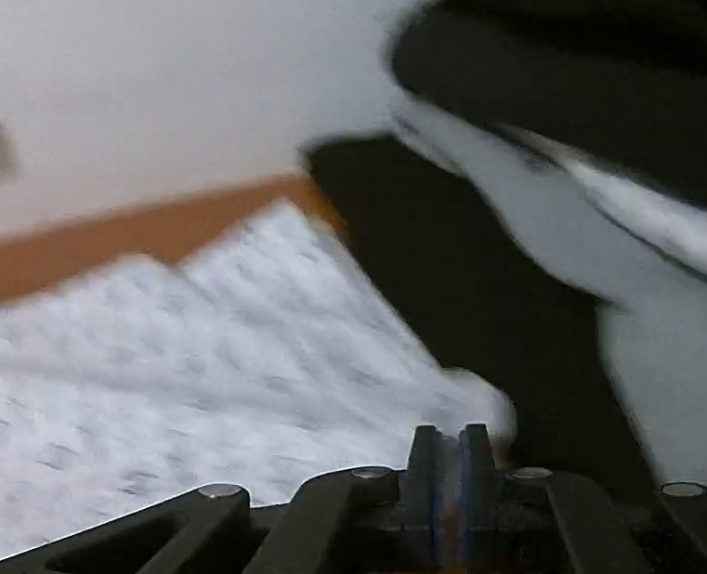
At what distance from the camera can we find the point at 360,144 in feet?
1.357

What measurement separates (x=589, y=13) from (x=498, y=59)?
0.079 m

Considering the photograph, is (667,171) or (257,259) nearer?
(667,171)

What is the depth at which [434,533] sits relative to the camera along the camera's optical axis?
0.092 meters

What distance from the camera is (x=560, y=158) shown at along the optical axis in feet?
0.895

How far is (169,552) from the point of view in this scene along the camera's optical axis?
0.077 m

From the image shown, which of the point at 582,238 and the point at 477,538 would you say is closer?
the point at 477,538

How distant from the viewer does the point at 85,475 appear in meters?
0.202

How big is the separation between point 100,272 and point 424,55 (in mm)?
203

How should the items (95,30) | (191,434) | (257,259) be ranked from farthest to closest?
1. (95,30)
2. (257,259)
3. (191,434)

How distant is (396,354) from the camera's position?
0.782 feet

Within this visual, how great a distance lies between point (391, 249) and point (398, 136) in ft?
0.410

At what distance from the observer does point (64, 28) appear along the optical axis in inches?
14.46

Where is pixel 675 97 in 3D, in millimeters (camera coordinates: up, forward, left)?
(58, 192, -97)

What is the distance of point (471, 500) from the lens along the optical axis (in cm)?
9.7

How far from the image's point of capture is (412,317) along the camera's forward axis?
10.35 inches

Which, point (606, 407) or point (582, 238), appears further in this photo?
point (582, 238)

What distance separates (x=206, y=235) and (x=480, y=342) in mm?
187

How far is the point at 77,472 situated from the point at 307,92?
282mm

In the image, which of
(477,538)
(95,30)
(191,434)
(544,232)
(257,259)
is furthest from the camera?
(95,30)

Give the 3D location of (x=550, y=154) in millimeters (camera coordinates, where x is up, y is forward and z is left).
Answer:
(55, 279, -81)

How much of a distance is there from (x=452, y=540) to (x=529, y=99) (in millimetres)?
214

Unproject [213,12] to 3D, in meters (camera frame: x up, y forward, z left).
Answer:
(0.159, 0.384, 0.086)
